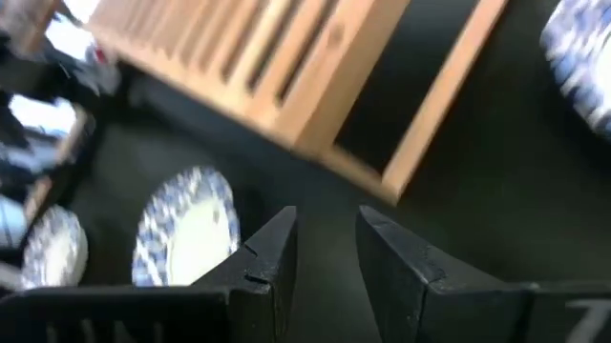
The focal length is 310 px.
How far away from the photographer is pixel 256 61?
13.1 centimetres

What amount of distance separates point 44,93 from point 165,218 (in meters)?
0.41

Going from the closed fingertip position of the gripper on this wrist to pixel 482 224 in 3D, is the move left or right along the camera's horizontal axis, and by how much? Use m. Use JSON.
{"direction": "right", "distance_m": 0.119}

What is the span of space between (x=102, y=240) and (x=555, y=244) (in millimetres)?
536

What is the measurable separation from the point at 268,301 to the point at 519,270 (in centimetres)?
22.4

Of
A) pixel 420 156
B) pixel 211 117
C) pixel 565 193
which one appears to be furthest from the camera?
pixel 211 117

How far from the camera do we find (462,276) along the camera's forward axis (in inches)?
2.43

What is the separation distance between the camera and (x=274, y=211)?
1.023ft

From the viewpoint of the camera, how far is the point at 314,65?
12.9 centimetres

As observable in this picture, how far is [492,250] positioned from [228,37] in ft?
0.72

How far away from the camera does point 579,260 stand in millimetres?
196

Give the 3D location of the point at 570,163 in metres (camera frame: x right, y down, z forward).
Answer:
(0.179, -0.005, 0.207)

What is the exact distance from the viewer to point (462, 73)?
247mm

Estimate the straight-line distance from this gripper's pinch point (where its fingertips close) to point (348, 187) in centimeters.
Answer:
17.2

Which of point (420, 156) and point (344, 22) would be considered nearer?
point (344, 22)

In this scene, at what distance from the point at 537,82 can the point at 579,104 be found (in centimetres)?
3.0

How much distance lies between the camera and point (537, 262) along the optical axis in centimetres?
20.6

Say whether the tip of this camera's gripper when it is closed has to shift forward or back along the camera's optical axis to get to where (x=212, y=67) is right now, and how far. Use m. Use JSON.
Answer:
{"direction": "forward", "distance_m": 0.031}

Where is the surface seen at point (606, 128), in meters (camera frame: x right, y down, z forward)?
(0.197, -0.028, 0.200)

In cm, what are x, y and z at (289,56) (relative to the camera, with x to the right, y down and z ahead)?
(-0.6, -4.8, 12.9)

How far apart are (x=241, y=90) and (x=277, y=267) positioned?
8.8 cm

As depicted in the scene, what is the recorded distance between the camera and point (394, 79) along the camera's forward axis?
278 millimetres

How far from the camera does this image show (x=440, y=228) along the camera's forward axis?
23.7cm

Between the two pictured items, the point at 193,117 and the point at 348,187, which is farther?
the point at 193,117

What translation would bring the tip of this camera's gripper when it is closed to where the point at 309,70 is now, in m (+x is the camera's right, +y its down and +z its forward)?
(-0.009, -0.060, 0.020)

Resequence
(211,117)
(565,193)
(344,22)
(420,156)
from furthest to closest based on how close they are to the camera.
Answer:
(211,117)
(420,156)
(565,193)
(344,22)

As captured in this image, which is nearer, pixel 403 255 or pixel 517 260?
pixel 403 255
